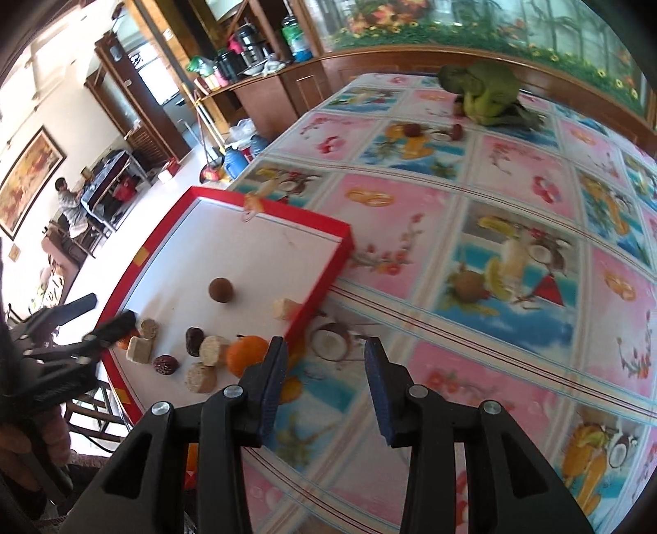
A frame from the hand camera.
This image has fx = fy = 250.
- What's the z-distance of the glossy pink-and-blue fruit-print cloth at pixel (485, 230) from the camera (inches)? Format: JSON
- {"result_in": 7.4}
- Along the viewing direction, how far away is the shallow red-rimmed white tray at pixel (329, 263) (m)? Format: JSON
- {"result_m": 0.186}
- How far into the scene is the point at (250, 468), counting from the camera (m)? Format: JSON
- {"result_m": 0.145}
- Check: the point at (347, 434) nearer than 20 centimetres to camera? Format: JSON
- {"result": true}
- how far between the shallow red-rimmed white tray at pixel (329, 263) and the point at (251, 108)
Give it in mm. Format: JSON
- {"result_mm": 1629}
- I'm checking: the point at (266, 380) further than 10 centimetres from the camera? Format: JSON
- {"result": false}
